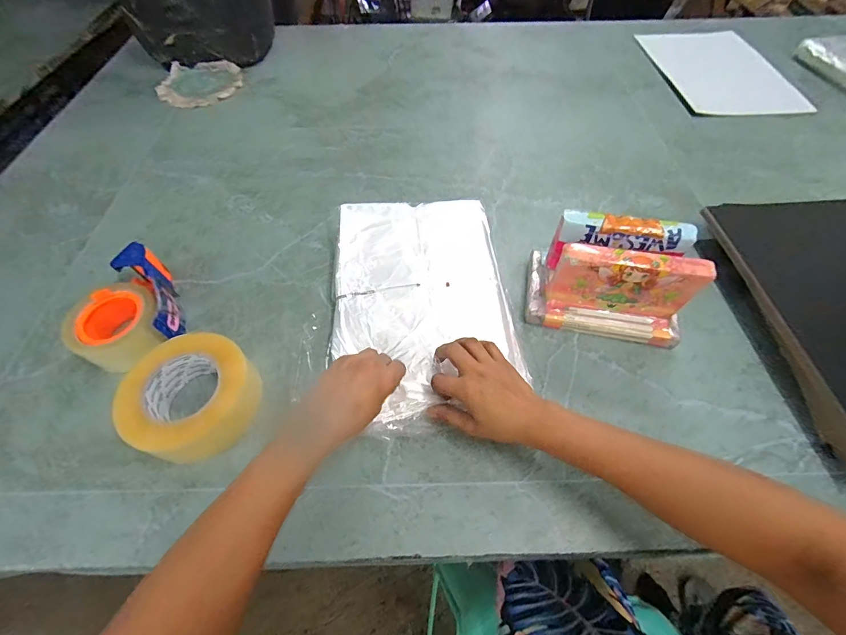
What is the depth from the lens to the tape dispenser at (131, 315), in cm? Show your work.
Edges: (73, 352), (165, 266)
True size across the view ~ 16.0 cm
Apparent size = sqrt((165 - 73)**2 + (352 - 266)**2) = 126 px
Focal length ~ 370 px
Distance from the camera = focal length * true size / apparent size = 370 * 16.0 / 126 = 47.0 cm
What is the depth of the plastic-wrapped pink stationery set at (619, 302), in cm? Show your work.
Edges: (529, 257), (714, 280)
True size across the view ~ 22.5 cm
Apparent size = sqrt((714 - 529)**2 + (280 - 257)**2) = 186 px
Distance from the camera = focal length * true size / apparent size = 370 * 22.5 / 186 = 44.8 cm
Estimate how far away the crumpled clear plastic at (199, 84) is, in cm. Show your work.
Edges: (155, 87), (243, 85)
True size across the view ~ 19.6 cm
Apparent size = sqrt((243 - 155)**2 + (87 - 85)**2) = 88 px
Distance from the camera = focal length * true size / apparent size = 370 * 19.6 / 88 = 82.4 cm
